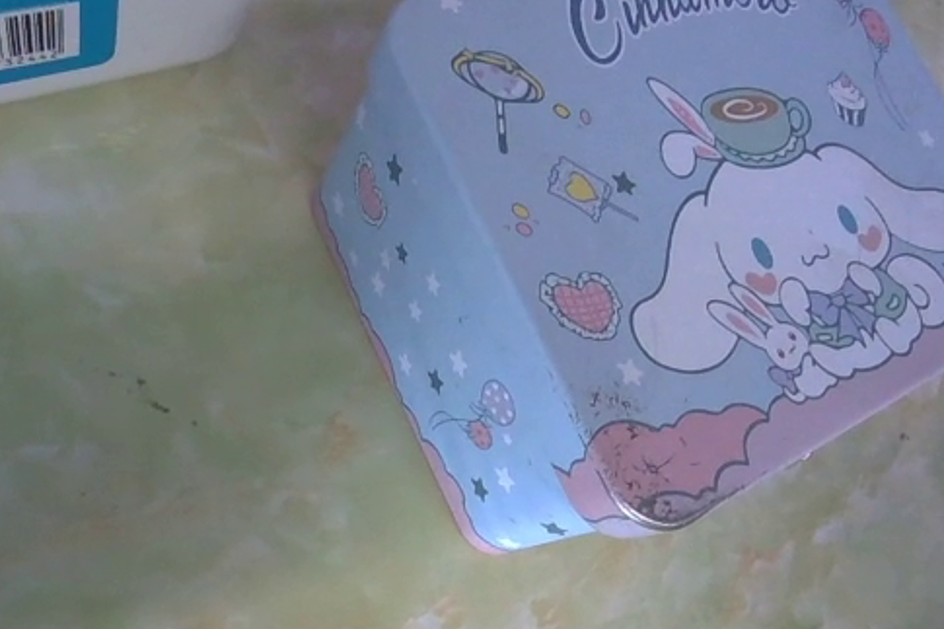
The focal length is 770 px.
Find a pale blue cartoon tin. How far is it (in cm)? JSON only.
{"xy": [668, 236], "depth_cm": 17.4}
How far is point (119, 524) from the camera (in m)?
0.189
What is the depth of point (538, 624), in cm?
21.9
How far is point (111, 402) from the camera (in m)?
0.197
